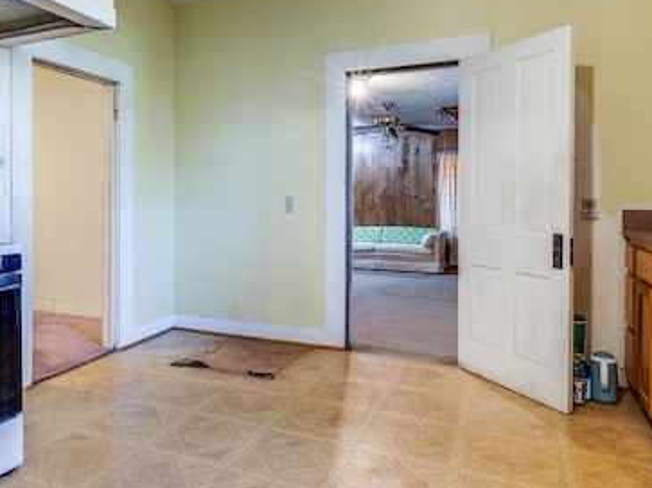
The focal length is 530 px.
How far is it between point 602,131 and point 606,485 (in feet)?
6.36

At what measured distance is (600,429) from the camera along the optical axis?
2.92 meters

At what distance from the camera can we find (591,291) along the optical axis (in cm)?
347

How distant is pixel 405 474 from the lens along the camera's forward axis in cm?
238

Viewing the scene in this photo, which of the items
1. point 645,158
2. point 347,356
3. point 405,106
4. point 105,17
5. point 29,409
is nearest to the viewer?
point 105,17

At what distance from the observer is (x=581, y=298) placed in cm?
348

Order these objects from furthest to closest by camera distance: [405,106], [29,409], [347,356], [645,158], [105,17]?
1. [405,106]
2. [347,356]
3. [645,158]
4. [29,409]
5. [105,17]

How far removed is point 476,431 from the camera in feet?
9.26

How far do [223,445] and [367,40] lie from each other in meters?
2.82

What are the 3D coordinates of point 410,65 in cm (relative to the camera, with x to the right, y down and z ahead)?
(56, -124, 370)

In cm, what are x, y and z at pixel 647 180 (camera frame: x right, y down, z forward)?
(179, -38, 333)

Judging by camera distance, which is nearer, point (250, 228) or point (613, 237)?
point (613, 237)

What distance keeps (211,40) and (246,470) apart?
3300 mm

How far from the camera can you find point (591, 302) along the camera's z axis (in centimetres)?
347

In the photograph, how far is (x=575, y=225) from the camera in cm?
345

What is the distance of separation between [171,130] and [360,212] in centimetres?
614

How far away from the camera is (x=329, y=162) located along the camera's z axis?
3960 mm

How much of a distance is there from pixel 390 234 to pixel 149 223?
6.06m

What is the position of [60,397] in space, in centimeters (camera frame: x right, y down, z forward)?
(-151, 87, 292)

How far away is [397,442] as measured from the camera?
2658 mm

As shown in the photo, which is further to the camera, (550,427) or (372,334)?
(372,334)

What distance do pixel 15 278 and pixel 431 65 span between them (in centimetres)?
293

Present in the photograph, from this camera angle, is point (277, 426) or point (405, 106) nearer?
point (277, 426)
